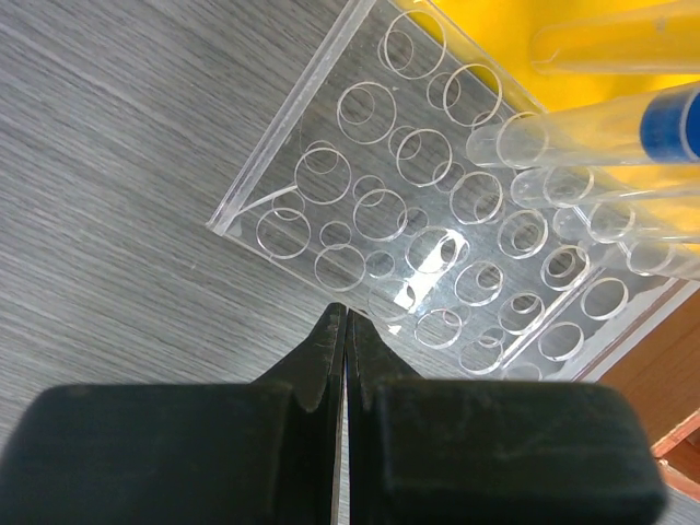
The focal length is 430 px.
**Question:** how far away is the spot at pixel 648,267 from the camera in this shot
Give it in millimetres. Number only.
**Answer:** 155

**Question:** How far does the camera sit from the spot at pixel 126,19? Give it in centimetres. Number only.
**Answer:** 11.9

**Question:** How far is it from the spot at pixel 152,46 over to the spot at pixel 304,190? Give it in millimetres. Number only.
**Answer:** 61

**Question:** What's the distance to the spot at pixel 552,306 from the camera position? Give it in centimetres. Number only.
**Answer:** 17.0

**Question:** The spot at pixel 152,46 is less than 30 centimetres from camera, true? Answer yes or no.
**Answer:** Yes.

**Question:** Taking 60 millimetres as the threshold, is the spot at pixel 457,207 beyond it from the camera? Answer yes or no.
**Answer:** Yes.

